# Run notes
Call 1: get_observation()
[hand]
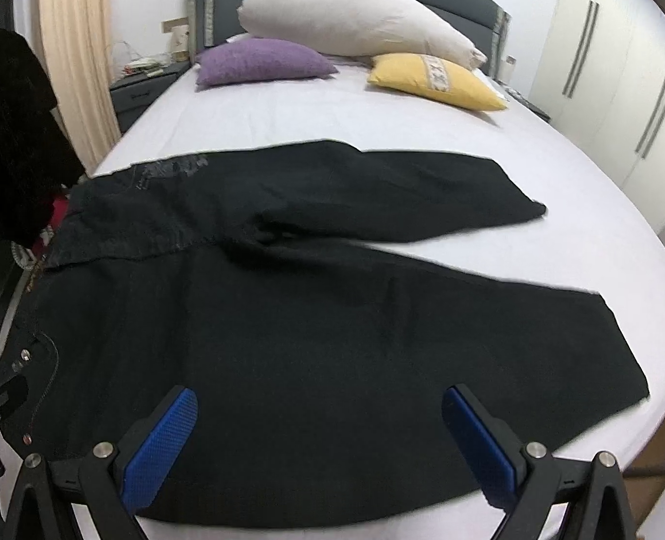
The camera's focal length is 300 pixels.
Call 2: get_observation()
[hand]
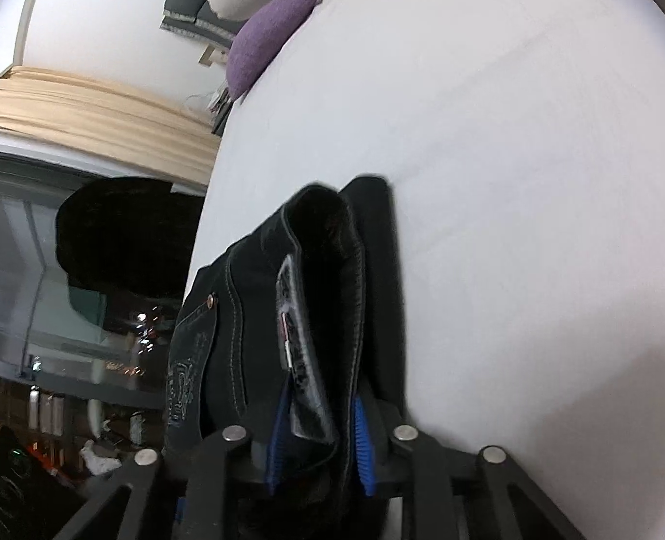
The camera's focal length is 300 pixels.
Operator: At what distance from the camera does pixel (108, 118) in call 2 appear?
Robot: 117.7 centimetres
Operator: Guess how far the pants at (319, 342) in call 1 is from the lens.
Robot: 23.4 centimetres
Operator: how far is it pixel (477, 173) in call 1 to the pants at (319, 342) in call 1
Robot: 41.1 centimetres
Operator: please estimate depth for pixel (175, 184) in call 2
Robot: 146.3 centimetres
